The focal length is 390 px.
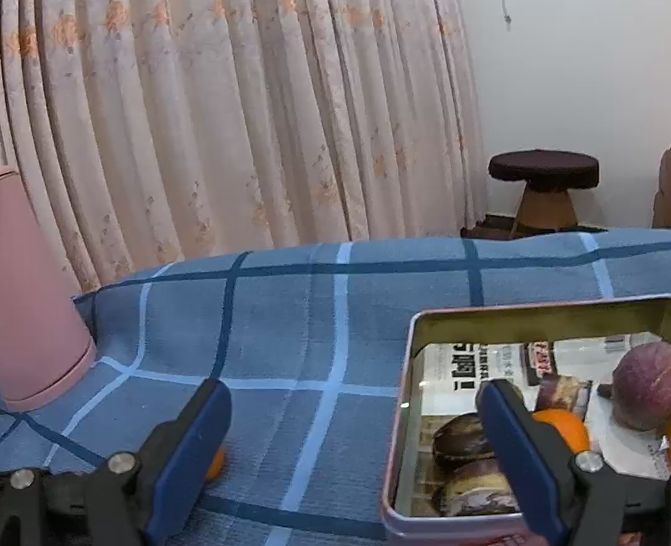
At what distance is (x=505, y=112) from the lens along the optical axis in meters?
2.122

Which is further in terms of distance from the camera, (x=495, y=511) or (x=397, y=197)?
(x=397, y=197)

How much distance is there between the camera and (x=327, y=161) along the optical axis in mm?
1322

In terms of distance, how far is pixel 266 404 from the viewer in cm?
25.3

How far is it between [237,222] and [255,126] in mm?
323

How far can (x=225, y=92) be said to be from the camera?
105.9 cm

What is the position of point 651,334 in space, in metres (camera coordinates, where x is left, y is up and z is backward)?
(-0.230, -0.044, -0.206)

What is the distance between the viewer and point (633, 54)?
55.56 inches

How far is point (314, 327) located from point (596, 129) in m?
2.353

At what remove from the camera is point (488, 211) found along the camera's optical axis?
245.4cm

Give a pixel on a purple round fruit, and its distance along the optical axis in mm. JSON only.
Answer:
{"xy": [648, 381], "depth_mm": 138}

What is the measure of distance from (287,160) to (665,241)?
4.024 feet

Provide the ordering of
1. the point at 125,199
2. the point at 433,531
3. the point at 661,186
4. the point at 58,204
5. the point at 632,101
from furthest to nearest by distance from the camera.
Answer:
the point at 632,101 → the point at 661,186 → the point at 125,199 → the point at 58,204 → the point at 433,531

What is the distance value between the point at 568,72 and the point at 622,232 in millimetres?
2202

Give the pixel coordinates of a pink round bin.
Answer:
(5, 286)

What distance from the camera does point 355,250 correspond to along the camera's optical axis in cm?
32.1

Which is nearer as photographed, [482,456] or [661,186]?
[482,456]

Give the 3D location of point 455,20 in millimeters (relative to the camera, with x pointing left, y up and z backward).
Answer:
(-704, 1528, -1866)

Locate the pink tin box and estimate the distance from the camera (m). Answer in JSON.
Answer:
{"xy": [458, 544], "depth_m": 0.112}

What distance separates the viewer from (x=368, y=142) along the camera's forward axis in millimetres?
1551
